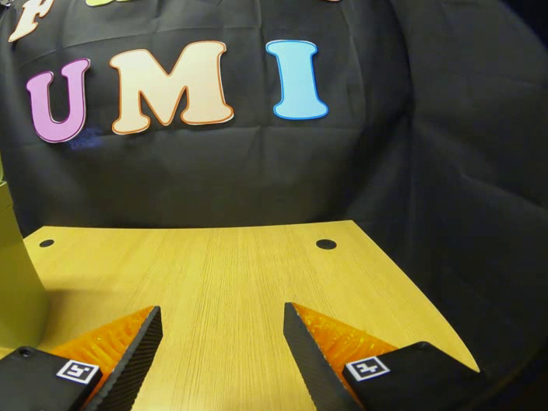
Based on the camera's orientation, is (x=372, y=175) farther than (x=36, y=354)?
Yes

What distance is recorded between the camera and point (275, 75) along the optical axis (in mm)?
661

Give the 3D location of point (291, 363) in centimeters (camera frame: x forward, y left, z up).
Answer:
(29.4, -3.9, -24.7)

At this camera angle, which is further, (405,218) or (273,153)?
(405,218)

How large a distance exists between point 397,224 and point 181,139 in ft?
2.668

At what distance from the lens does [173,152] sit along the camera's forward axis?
0.687 m

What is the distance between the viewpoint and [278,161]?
743 mm

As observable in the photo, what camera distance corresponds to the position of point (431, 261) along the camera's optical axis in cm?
79.6

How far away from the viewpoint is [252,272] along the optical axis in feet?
1.766

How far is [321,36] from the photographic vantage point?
0.643 metres

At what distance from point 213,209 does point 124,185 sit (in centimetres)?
29.4

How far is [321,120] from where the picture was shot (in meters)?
0.722

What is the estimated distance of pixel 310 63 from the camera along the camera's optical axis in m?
0.663

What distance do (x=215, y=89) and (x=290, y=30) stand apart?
1.105 feet

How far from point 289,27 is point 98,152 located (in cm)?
75.7

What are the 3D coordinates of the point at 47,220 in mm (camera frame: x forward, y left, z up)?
(673, 825, -54)

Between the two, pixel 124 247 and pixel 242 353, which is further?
pixel 124 247

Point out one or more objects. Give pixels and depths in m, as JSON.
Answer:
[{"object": "wooden table", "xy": [225, 278], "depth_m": 0.506}]
